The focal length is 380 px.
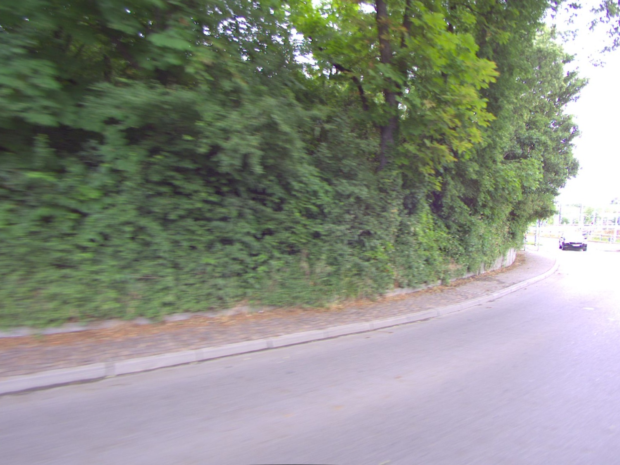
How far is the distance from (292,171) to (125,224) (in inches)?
116

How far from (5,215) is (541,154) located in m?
20.3

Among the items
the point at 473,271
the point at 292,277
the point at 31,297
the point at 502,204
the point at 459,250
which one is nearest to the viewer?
the point at 31,297

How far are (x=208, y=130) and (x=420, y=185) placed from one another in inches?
224

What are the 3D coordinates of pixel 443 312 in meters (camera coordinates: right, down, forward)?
(2.67, 1.54, 7.72)

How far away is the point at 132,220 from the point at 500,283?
10.1 meters

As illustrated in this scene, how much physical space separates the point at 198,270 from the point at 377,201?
424 cm

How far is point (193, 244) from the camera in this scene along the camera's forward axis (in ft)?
20.0

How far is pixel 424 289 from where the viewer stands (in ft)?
31.0

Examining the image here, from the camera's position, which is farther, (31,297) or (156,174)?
(156,174)

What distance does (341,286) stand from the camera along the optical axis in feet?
24.8

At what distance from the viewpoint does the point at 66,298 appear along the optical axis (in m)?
4.84

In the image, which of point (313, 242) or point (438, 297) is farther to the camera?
point (438, 297)

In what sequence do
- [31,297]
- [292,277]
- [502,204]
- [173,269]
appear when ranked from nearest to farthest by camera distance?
[31,297], [173,269], [292,277], [502,204]

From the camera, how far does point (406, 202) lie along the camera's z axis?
9620 millimetres

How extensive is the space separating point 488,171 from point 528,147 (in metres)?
5.30

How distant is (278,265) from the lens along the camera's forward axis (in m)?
6.93

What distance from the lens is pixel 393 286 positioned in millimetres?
8628

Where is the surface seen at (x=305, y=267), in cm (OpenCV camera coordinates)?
(-10, 65, 724)

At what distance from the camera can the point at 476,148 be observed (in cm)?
1177

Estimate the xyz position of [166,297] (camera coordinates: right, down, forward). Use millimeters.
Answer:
(-2100, 916, 5496)

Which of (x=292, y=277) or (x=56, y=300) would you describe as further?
(x=292, y=277)

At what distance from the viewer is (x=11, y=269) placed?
4.72m
